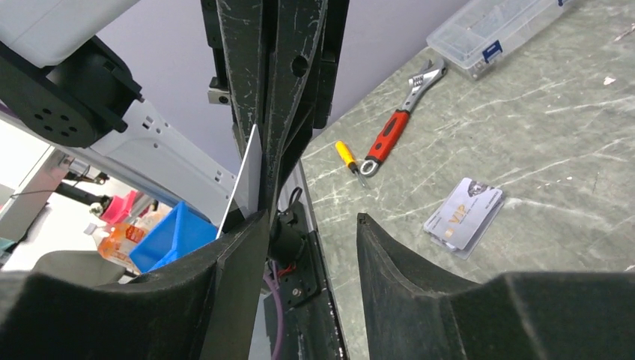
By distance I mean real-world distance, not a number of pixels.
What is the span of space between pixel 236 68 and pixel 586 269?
349mm

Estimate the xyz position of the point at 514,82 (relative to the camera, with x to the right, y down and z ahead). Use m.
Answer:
(0.275, -0.137, 0.463)

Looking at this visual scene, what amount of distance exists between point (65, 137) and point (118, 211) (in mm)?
1148

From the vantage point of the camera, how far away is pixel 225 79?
0.200 meters

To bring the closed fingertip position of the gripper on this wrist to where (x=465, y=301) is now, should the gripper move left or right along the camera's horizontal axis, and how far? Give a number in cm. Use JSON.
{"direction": "right", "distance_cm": 2.4}

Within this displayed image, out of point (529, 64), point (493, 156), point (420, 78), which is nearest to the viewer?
point (493, 156)

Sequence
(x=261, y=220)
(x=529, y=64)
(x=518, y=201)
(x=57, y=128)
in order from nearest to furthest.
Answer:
(x=261, y=220)
(x=57, y=128)
(x=518, y=201)
(x=529, y=64)

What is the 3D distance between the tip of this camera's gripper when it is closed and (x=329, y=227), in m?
0.404

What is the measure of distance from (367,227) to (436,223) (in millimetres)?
323

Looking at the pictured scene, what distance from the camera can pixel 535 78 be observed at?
17.51 inches

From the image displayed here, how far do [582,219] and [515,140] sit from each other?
12.9 centimetres

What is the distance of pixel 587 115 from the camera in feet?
1.222

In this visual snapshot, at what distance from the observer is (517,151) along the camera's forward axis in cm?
40.4

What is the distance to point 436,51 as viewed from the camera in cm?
55.9

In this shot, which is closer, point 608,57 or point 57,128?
point 57,128

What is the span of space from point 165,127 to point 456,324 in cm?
39.1

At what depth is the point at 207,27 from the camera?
0.166 m

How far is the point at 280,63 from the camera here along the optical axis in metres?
0.151

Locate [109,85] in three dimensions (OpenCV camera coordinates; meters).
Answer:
(-0.216, -0.094, 0.325)

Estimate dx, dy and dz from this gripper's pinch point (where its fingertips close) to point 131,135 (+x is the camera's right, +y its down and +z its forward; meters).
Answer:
(-0.193, -0.063, 0.185)

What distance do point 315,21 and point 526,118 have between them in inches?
15.16

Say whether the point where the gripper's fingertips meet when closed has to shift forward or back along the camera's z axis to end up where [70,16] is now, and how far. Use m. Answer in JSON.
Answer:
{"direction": "forward", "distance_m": 0.094}

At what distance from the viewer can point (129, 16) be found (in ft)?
1.771

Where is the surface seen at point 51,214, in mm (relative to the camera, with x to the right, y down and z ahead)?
(-2094, 274, 2473)

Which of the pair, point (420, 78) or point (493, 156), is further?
point (420, 78)

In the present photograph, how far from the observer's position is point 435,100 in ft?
1.802
